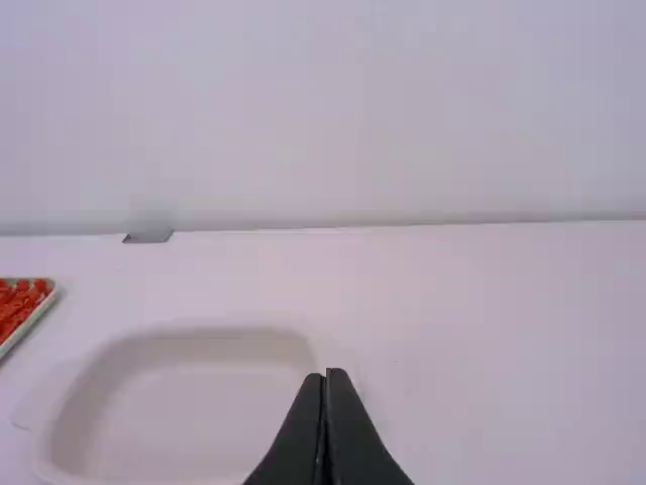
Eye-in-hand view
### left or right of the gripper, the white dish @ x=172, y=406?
left

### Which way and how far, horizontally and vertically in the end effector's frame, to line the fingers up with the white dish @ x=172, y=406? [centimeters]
12.4 cm to the left, 18.0 cm down

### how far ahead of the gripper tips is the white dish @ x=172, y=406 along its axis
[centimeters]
15.7 cm

